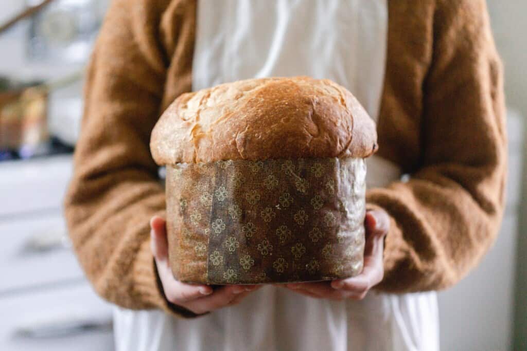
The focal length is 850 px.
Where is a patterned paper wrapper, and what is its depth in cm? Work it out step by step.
Position in the image: (265, 220)
Edges: (168, 225), (364, 216)
Span in the image = sqrt((364 - 168)^2 + (225 - 216)^2) = 196 px
Real span: about 16.6 cm
Depth = focal length * real span / span in the image = 850 * 16.6 / 196 = 72.0 cm
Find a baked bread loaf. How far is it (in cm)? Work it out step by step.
Position in the image: (265, 181)
Edges: (168, 225), (374, 132)
Span in the image = sqrt((374 - 168)^2 + (225 - 132)^2) = 226 px
Real span: about 19.1 cm
Depth = focal length * real span / span in the image = 850 * 19.1 / 226 = 71.8 cm
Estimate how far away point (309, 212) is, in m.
0.72
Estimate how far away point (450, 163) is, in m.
0.93
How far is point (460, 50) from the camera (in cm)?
90.3
